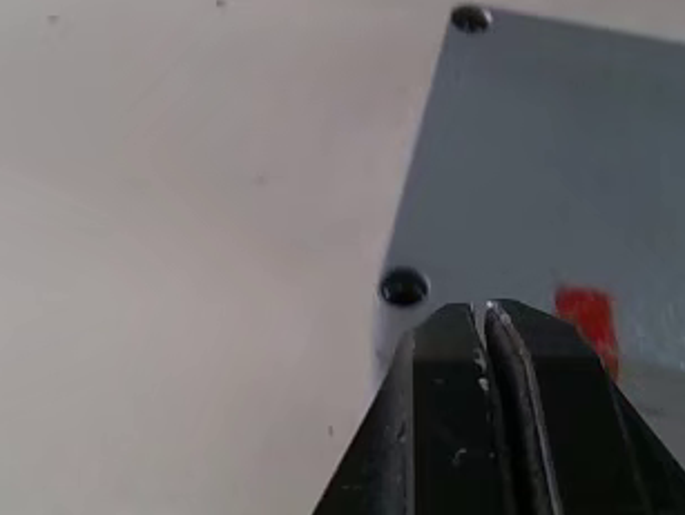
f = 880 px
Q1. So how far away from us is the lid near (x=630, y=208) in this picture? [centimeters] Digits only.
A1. 13.4

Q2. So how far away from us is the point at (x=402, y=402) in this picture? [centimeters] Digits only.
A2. 7.3

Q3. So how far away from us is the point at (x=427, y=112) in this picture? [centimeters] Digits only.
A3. 14.7

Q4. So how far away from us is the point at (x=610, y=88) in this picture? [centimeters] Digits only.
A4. 14.8

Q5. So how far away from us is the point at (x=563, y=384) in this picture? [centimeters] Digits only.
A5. 7.2

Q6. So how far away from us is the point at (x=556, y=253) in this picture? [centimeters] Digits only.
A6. 13.0

